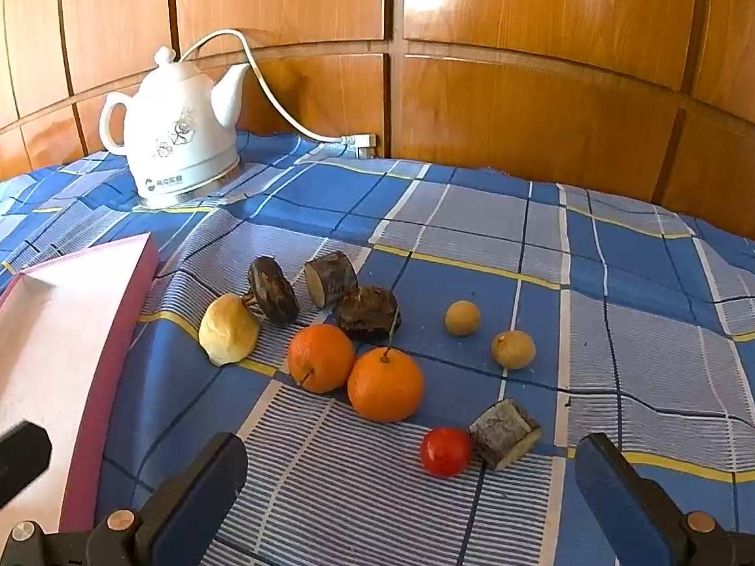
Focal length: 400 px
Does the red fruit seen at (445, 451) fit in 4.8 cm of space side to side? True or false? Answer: True
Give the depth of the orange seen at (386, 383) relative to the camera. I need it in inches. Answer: About 8.2 in.
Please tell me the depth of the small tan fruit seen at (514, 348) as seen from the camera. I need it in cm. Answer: Looks like 24.7 cm.
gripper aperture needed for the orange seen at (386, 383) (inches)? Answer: Approximately 1.6 in.
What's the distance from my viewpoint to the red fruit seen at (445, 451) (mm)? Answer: Looks like 190 mm.
